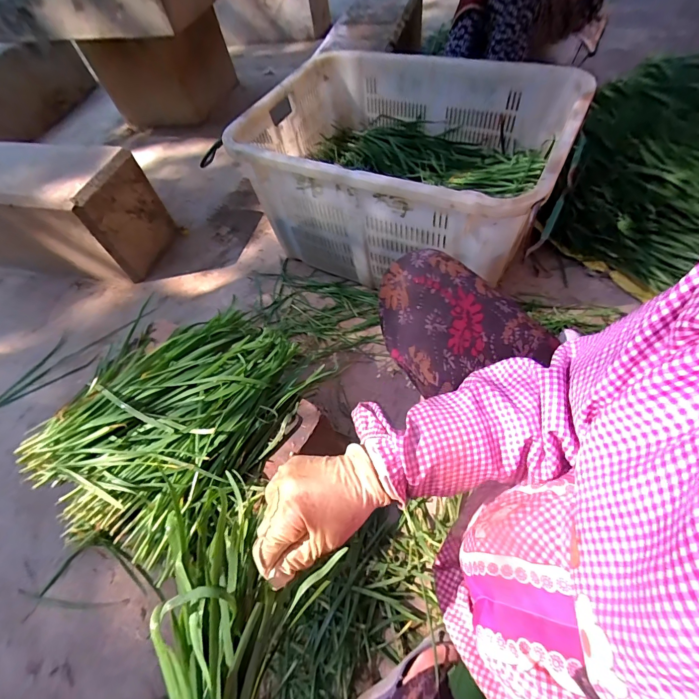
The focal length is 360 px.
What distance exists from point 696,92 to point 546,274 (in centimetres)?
62.8

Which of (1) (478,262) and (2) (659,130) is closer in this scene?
(1) (478,262)

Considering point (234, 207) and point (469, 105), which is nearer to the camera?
point (469, 105)

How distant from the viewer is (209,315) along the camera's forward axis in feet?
3.134

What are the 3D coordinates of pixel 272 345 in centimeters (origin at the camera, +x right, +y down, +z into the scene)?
(-13.3, -0.7, 62.1)

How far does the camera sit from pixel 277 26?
1.635 metres

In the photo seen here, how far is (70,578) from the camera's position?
0.661 meters

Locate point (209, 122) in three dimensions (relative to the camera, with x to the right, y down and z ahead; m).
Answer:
(-0.563, -0.915, 1.450)

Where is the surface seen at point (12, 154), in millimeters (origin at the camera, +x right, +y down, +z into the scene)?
(-882, -509, 943)

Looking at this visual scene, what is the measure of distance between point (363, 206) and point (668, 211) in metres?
0.681

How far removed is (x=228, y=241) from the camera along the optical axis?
1096mm

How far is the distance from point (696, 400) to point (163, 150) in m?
1.580

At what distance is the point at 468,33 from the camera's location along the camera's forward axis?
0.832 metres

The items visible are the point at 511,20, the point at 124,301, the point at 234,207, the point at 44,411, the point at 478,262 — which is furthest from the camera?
the point at 234,207

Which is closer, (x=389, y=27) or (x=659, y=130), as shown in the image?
(x=659, y=130)

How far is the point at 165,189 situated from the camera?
1241 millimetres

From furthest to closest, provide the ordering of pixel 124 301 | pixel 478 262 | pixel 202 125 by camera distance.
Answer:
pixel 202 125
pixel 124 301
pixel 478 262

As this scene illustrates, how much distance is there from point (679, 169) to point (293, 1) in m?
1.625

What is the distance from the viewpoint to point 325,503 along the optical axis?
28.3 cm

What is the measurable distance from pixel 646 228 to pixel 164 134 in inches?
61.34

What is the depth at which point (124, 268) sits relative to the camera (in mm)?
989

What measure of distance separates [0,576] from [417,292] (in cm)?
91.0

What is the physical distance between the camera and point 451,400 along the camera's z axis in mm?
354
